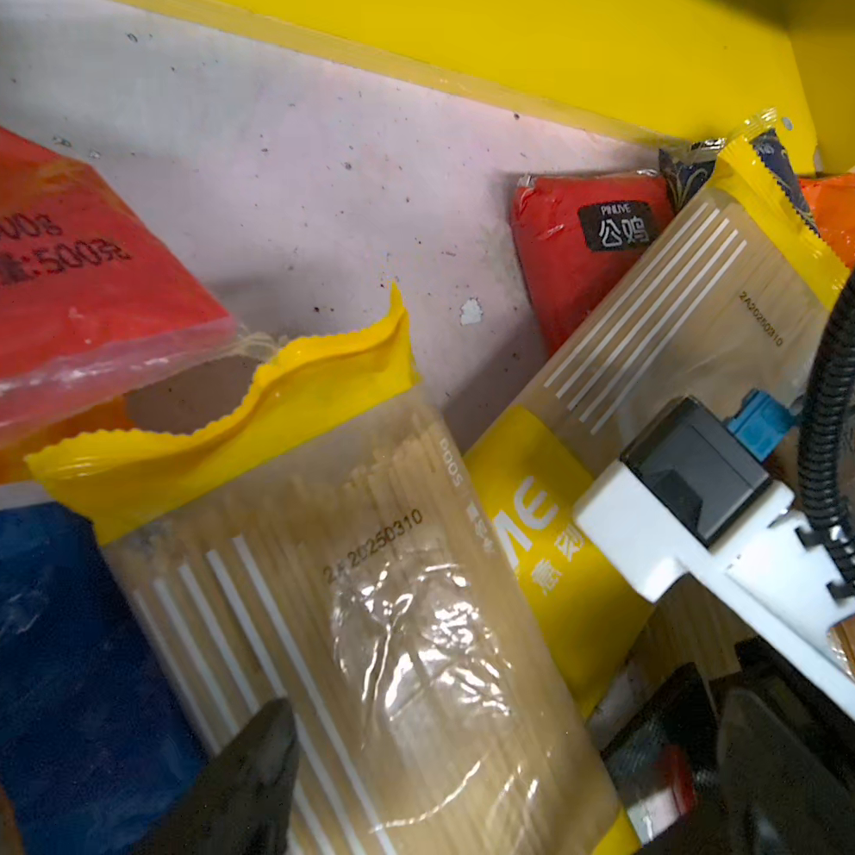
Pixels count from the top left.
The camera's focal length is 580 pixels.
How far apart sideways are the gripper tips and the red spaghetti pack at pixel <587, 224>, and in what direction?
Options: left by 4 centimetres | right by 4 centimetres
right by 4 centimetres
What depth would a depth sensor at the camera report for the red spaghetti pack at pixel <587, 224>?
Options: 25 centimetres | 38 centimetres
25 centimetres
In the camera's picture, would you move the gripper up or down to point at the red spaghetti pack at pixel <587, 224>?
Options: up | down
up
